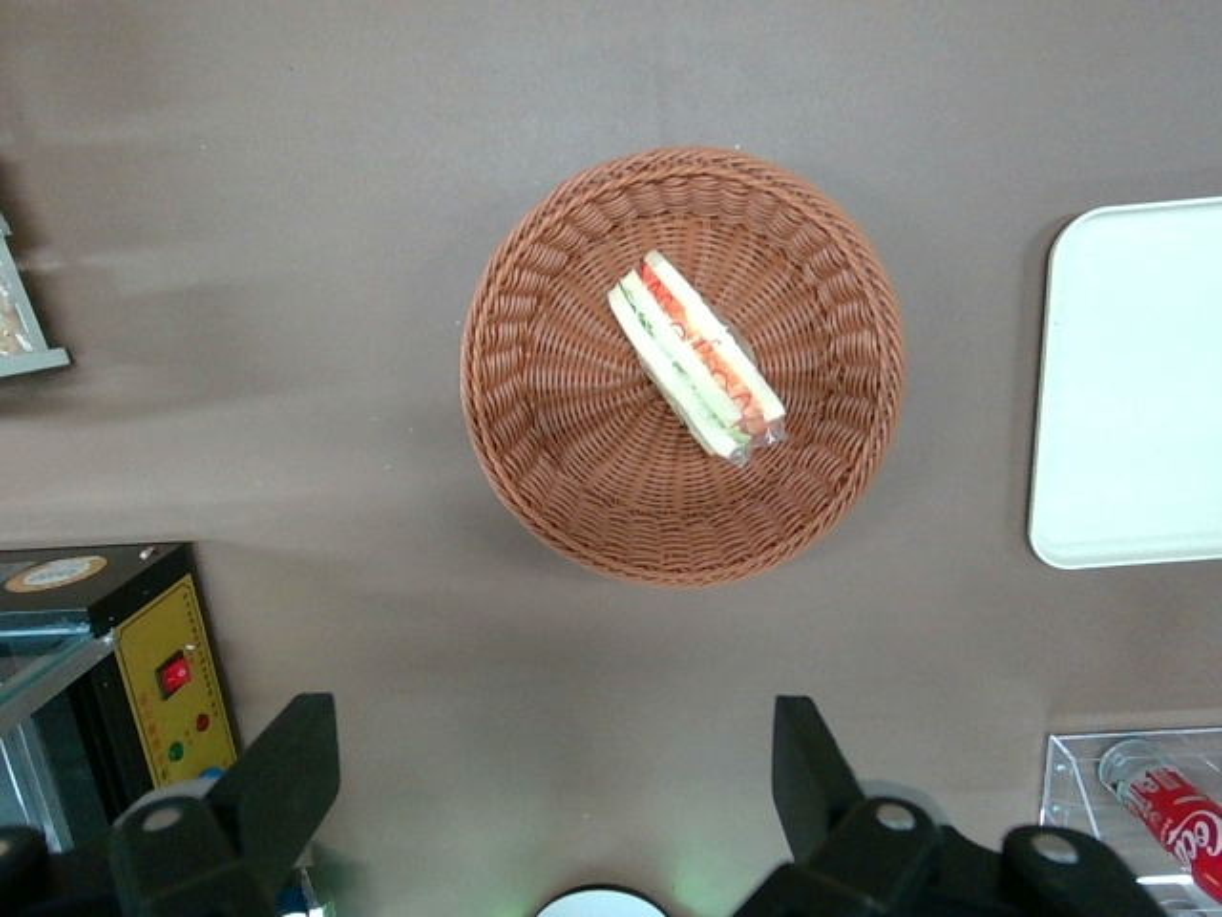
Estimate the distance from the camera to the cream tray. Roughly is fine.
Answer:
535 mm.
The red button at [176, 673] is how far from the camera? Roughly is fine.
Answer:
557 mm.
Give the pixel coordinates of the sandwich.
Answer:
[694, 356]
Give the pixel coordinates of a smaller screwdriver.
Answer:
No smaller screwdriver in view, so I can't say.
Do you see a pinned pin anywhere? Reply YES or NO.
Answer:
NO.
Point to the reddish-brown wicker basket, then give the depth in millimetres.
Answer:
[535, 461], 544 mm
